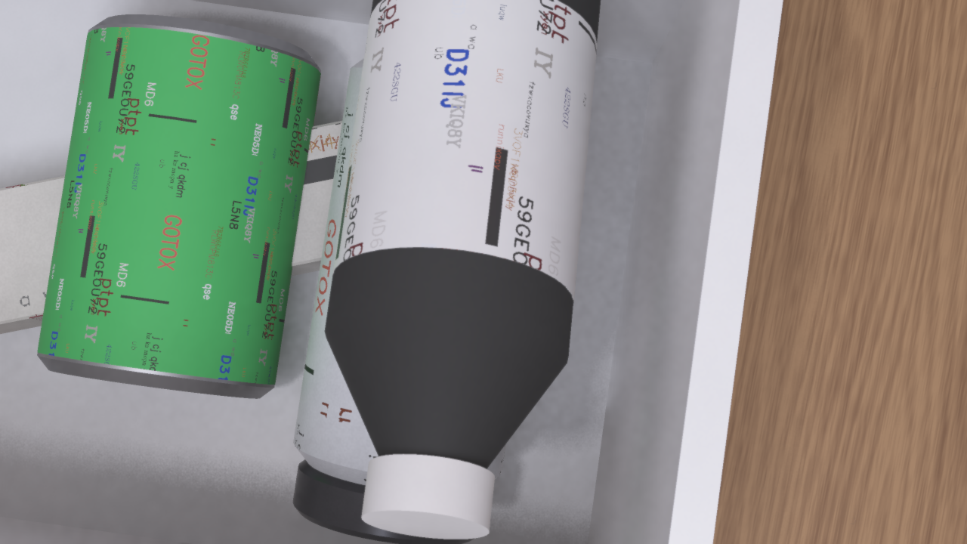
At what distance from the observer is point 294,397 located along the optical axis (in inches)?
21.39

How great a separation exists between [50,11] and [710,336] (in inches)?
12.37

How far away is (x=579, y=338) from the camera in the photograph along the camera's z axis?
0.544 metres

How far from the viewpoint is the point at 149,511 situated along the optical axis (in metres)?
0.541

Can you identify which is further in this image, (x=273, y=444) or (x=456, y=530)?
(x=273, y=444)

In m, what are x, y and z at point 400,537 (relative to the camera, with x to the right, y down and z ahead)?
(-0.024, 0.076, 0.459)

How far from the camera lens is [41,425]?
0.543m

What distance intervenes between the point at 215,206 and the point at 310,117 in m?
0.048

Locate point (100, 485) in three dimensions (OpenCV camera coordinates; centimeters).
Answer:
(-12.9, 7.2, 54.2)

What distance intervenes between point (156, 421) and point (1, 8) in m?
0.151

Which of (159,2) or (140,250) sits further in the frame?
(159,2)

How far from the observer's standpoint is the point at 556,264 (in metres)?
0.380

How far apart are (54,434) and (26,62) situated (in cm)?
12.7

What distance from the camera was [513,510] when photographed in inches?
21.29

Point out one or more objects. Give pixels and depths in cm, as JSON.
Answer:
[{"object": "can", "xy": [180, 207], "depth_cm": 47.4}]

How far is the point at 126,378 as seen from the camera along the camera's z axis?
0.472 m

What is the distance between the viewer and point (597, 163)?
548mm
